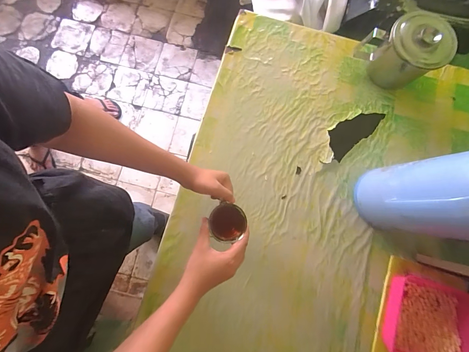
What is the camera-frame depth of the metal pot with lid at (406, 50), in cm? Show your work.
Edges: (366, 73), (454, 31)
True size across the line of sight ≈ 22.5 cm
Apparent size = sqrt((454 - 366)^2 + (73 - 31)^2) = 98 px
Focal length ≈ 260 px
Distance from the camera = focal length * true size / apparent size = 260 * 22.5 / 98 = 59.7 cm
